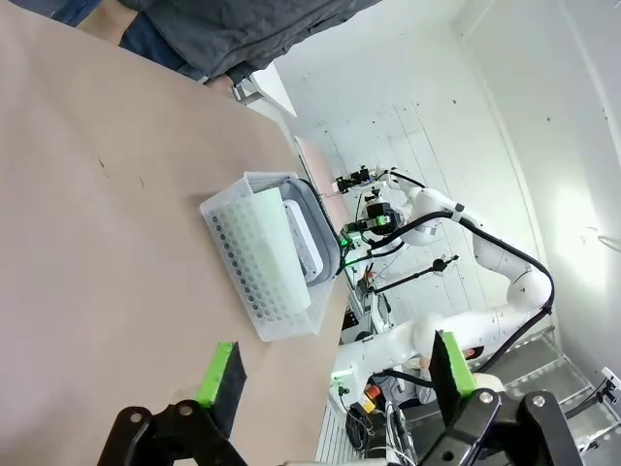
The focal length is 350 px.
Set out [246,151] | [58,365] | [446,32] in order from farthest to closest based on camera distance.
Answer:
[446,32], [246,151], [58,365]

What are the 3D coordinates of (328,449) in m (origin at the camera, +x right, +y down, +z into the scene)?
(0.028, 0.521, 0.817)

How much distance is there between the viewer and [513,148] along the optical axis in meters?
2.934

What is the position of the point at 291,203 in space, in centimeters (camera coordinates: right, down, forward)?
(-4.1, -7.3, 54.7)

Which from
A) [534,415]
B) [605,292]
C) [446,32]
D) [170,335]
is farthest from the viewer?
[446,32]

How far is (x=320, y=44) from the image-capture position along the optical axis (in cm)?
296.2

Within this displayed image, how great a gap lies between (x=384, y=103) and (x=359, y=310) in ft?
6.847

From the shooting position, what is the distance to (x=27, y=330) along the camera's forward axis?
14.7 cm

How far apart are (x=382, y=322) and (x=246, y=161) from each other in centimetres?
201.2

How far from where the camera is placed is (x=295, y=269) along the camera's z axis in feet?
1.338

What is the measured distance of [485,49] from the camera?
2554 mm

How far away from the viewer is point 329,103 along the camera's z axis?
3.239 metres

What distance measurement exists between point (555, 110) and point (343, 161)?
1.993 m

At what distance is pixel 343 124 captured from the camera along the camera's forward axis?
3.258m

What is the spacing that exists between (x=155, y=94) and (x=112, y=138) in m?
0.141

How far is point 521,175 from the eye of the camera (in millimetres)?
2973

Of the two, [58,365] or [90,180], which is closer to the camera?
[58,365]

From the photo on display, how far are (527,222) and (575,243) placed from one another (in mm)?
702

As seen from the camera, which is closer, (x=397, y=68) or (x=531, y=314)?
(x=531, y=314)

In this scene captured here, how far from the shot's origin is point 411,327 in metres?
0.976

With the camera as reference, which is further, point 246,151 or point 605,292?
point 605,292

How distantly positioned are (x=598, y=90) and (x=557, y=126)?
641mm

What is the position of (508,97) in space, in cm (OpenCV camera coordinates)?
(170.0, -135.4, 259.6)
